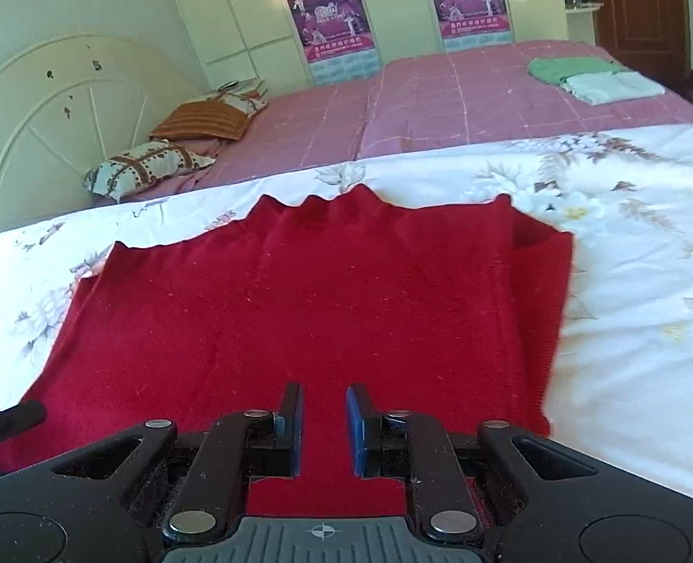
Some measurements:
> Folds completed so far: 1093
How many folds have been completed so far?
So far, 1093 folds have been completed.
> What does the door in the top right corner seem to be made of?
Brown wood
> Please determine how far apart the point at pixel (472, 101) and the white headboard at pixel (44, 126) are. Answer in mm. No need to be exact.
That's roughly 1368 mm.
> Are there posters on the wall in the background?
Yes, two purple posters are on the back wall.
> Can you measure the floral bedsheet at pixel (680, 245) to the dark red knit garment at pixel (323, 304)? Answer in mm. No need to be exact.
My estimate is 262 mm.
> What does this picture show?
A black two-fingered gripper faces a red knit cloth laid on a white flowered sheet, with a pink-covered bed and pillows behind it.
